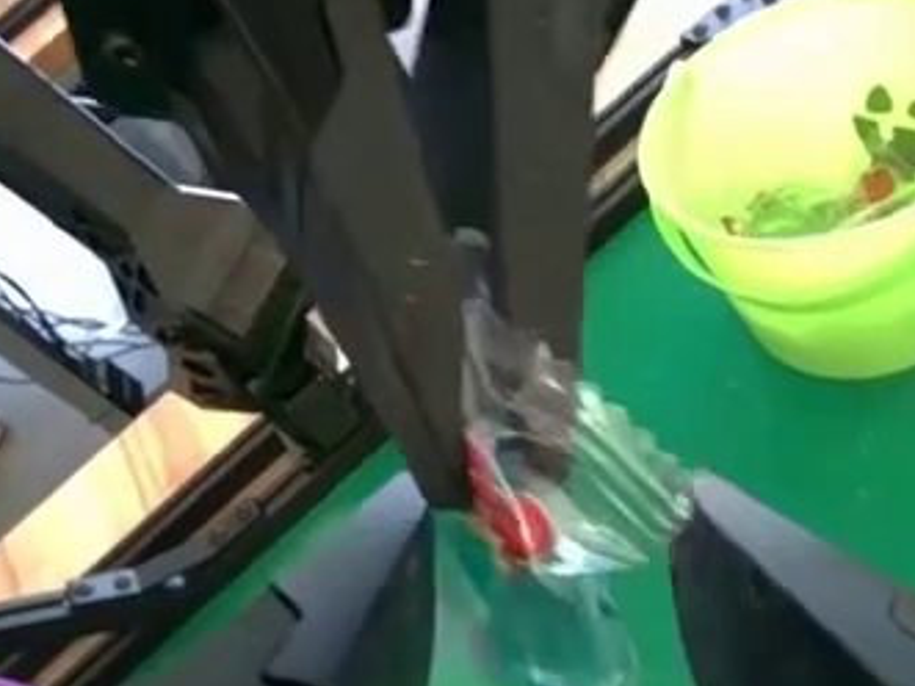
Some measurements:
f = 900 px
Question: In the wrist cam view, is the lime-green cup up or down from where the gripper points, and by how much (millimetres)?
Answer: 40 mm up.

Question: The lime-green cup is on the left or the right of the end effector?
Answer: Right, judging by the image.

